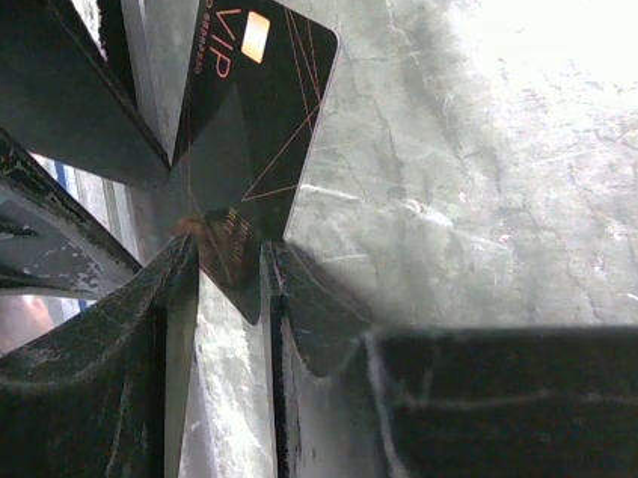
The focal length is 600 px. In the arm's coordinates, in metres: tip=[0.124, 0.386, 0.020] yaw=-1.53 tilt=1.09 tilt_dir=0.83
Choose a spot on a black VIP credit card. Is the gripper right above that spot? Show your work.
Black VIP credit card: at (260, 68)
Where the gripper would land: (270, 233)
Error right in the picture ≈ -0.003 m
Error up in the picture ≈ 0.042 m
Picture right, in the arm's axes = (cos(yaw), sin(yaw)) = (cos(-1.53), sin(-1.53)) = (0.041, -0.999)
Picture up, in the arm's axes = (-sin(yaw), cos(yaw)) = (0.999, 0.041)
Move = error right × picture right + error up × picture up = -0.003 × (0.041, -0.999) + 0.042 × (0.999, 0.041) = (0.042, 0.005) m
New position = tip + move = (0.124, 0.386) + (0.042, 0.005) = (0.166, 0.391) m
Distance to move = √(0.042² + 0.005²) = 0.042 m
Lined up (within 0.02 m)? 0.042 ≥ 0.02, so no
